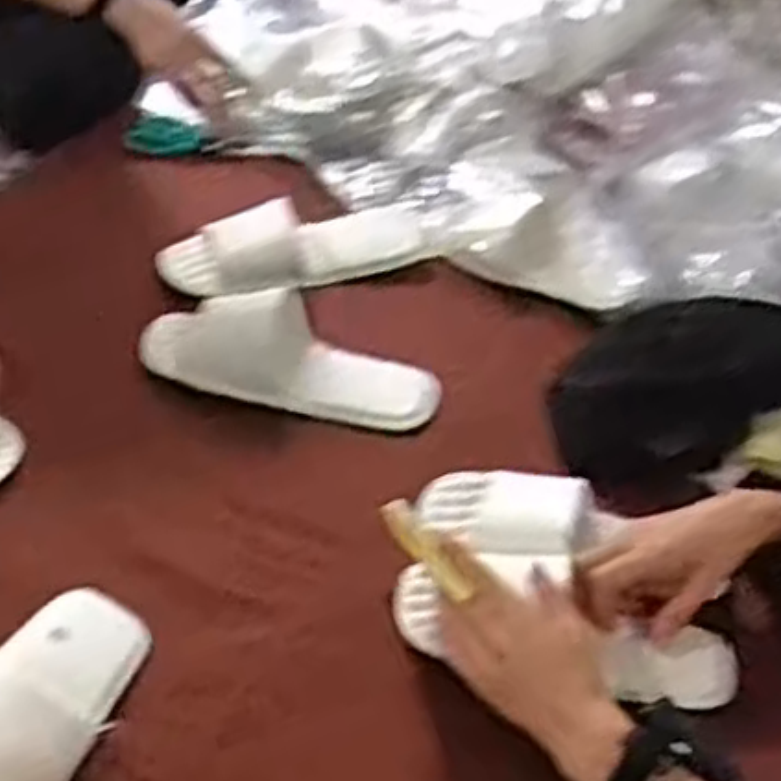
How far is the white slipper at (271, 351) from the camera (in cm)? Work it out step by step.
Edge pixels: (145, 326), (442, 394)
Real span parallel to the image plane ≈ 27.9 cm
Span in pixels = √((442 − 145)² + (394 − 326)²) = 305 px
Focal length ≈ 1210 px
Distance from the camera = focal length × real span ÷ span in pixels = 1210 × 27.9 ÷ 305 = 110.7 cm
